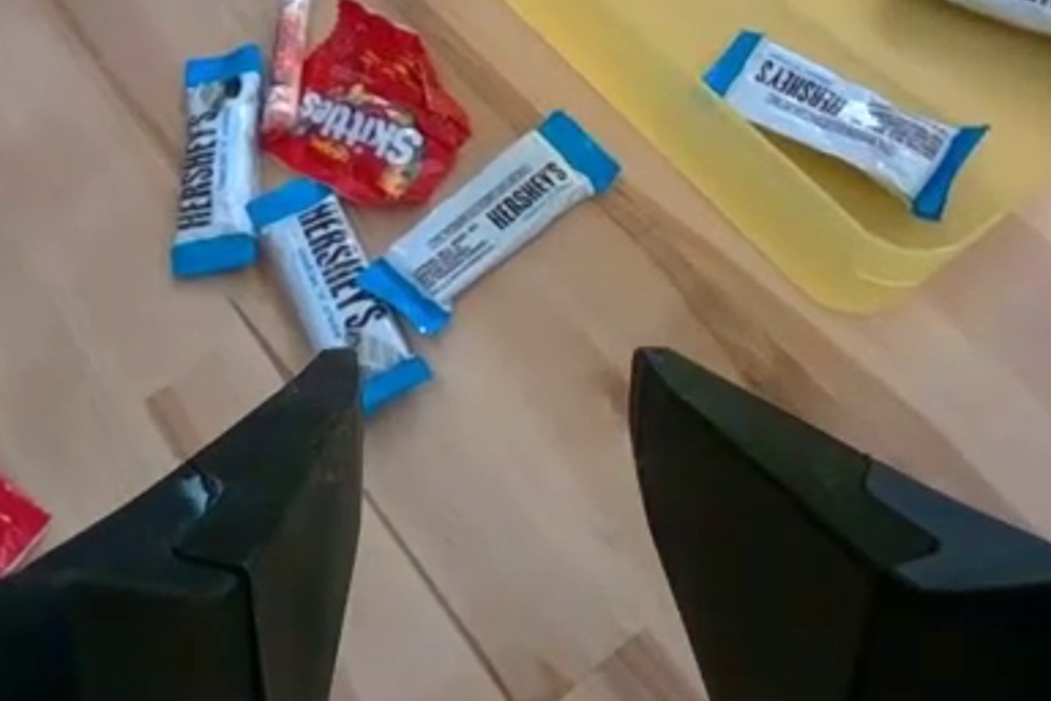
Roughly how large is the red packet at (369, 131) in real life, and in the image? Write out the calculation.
Actual size ≈ 6.8 cm
Edge pixels: (336, 193), (419, 39)
Apparent size = √((419 - 336)² + (193 - 39)²) = 175 px
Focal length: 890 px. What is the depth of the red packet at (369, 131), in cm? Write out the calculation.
Depth = focal length · actual size / apparent size = 890 · 6.8 / 175 = 34.6 cm
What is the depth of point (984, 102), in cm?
30.0
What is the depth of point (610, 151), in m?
0.32
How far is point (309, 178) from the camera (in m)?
0.33
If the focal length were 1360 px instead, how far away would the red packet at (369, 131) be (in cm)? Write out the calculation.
Depth = focal length · actual size / apparent size = 1360 · 6.8 / 175 = 52.8 cm
